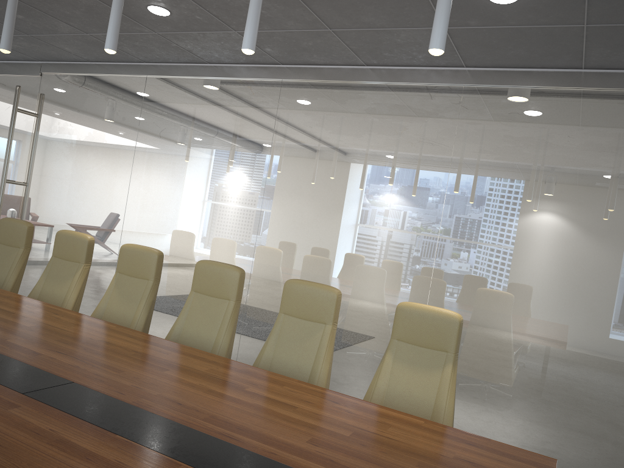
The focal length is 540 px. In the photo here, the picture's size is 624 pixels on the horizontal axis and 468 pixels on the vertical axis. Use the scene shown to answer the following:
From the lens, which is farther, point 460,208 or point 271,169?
point 271,169

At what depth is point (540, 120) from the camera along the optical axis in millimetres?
4810

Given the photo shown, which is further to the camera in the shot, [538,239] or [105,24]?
[105,24]

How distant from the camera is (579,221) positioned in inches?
182

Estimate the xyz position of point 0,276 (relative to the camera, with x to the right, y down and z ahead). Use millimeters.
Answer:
(-2901, 394, 5030)

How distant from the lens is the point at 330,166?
5.68m

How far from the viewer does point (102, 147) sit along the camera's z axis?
715cm

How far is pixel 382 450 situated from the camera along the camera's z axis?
7.51 ft

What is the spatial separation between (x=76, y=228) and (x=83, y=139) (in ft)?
3.96

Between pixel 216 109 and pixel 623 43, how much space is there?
4.17 m

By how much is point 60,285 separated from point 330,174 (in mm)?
2787

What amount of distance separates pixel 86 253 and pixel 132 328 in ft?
3.05

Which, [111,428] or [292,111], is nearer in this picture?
[111,428]

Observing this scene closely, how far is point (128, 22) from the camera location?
538 centimetres

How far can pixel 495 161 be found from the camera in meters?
4.96

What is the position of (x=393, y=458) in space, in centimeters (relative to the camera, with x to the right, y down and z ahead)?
(33, 92, 222)

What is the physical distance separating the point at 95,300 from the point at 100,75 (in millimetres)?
2993

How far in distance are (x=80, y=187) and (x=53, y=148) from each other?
2.68 ft

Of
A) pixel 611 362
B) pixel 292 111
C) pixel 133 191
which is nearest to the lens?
pixel 611 362

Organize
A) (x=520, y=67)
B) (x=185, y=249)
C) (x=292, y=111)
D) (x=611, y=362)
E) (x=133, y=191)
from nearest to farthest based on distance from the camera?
(x=611, y=362), (x=520, y=67), (x=292, y=111), (x=185, y=249), (x=133, y=191)

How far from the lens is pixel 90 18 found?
5.46 metres

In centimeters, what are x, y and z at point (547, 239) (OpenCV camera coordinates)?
(206, 5, 473)

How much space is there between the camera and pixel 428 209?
5.20 m
